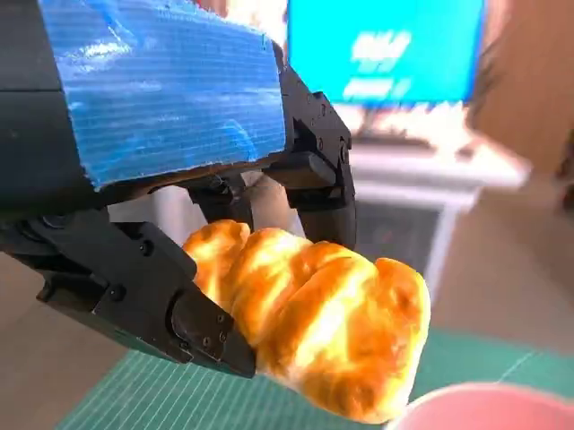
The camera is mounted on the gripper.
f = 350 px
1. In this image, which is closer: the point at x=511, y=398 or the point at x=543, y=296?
The point at x=511, y=398.
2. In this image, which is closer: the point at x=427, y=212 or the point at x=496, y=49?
The point at x=427, y=212.
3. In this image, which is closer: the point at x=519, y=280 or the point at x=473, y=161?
The point at x=473, y=161.
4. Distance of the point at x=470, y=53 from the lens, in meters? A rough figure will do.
1.0 m.
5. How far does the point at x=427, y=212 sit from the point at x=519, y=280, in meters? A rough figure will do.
0.9 m.
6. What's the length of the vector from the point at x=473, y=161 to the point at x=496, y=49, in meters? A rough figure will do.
2.4 m.
